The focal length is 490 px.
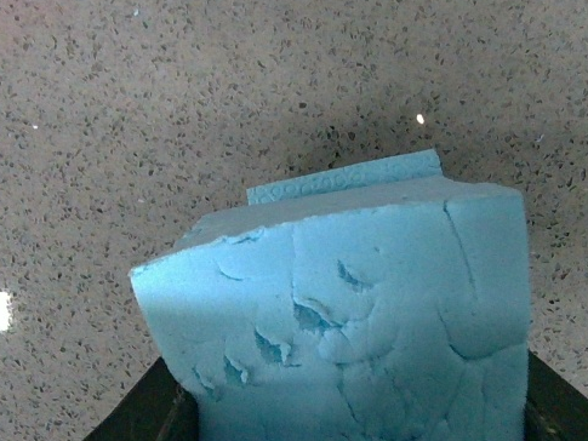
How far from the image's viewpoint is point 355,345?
6.9 cm

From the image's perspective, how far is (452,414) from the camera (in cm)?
6.9

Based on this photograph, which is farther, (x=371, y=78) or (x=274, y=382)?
(x=371, y=78)

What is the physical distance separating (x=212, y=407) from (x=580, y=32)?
20.6 cm

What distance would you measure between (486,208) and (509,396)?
0.03 m

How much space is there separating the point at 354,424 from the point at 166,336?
31 millimetres

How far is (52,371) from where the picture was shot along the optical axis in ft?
0.69

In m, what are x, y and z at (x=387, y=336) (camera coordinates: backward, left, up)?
(-0.069, -0.013, -0.017)

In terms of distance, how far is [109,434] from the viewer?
2.51 inches

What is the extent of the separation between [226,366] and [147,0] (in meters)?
0.19

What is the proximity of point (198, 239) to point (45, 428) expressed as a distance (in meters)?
0.19

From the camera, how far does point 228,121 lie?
206 millimetres

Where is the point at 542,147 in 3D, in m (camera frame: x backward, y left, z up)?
(-0.196, -0.101, 0.030)

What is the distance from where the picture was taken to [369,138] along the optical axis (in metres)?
0.20

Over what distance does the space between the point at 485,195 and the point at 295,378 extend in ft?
0.12

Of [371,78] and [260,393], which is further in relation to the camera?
[371,78]

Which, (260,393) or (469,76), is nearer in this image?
(260,393)

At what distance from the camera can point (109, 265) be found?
20.9 cm

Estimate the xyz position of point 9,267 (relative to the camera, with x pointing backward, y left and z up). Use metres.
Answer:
(-0.211, 0.126, -0.021)

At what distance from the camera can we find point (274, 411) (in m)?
0.07

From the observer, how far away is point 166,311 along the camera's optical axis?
0.239 feet
